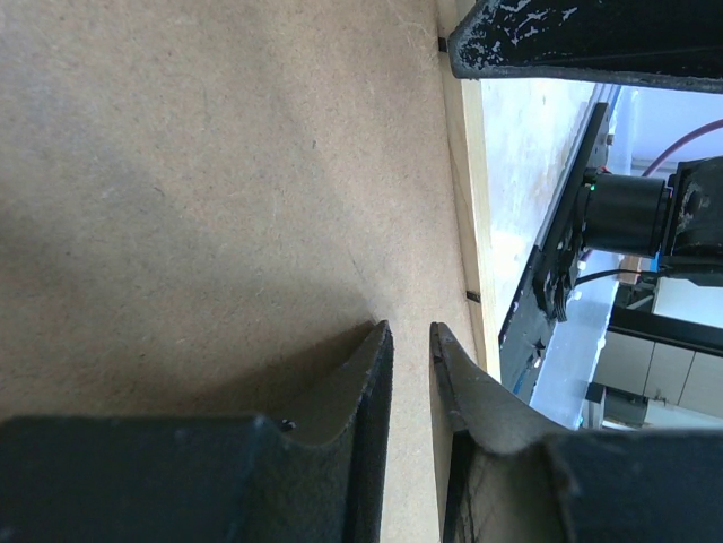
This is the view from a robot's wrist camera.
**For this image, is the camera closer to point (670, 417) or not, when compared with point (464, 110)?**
no

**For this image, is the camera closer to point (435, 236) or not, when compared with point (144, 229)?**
no

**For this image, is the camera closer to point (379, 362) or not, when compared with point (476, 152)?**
yes

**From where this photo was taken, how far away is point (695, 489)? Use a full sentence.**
From the lens, point (695, 489) is about 2.9 cm away.

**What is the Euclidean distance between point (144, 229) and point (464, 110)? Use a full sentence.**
Measured point to point, point (144, 229) and point (464, 110) are 11.7 cm apart.

